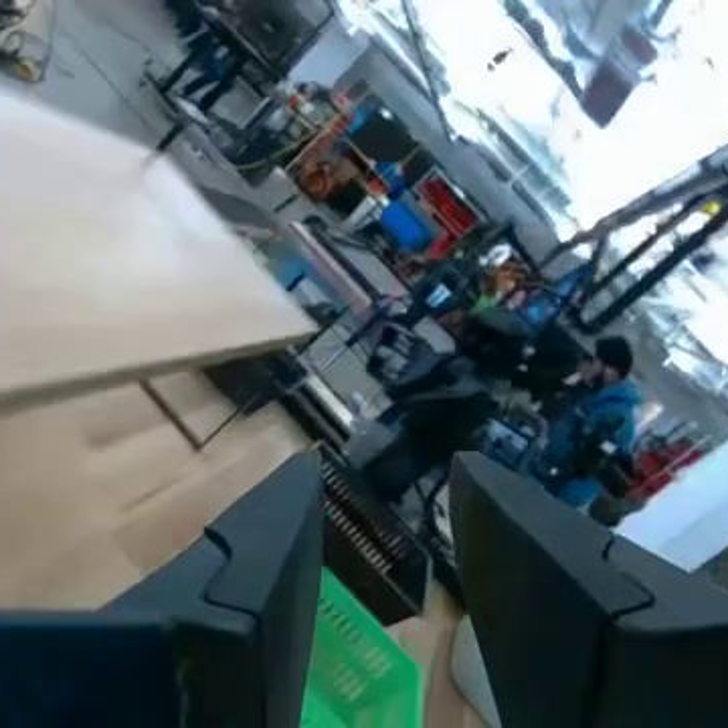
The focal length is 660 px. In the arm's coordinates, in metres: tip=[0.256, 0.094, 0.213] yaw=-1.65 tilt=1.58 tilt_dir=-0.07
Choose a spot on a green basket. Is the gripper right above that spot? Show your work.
Green basket: at (362, 694)
Spot straight below the gripper: below the picture
Error right in the picture ≈ 0.218 m
Error up in the picture ≈ 0.254 m
Picture right, in the arm's axes = (cos(yaw), sin(yaw)) = (cos(-1.65), sin(-1.65)) = (-0.079, -0.997)
Picture up, in the arm's axes = (-sin(yaw), cos(yaw)) = (0.997, -0.079)
Move = error right × picture right + error up × picture up = 0.218 × (-0.079, -0.997) + 0.254 × (0.997, -0.079) = (0.236, -0.237) m
New position = tip + move = (0.256, 0.094) + (0.236, -0.237) = (0.492, -0.143) m
Length of the move = √(0.236² + (-0.237)²) = 0.334 m
Lined up (within 0.02 m)? 0.334 ≥ 0.02, so no
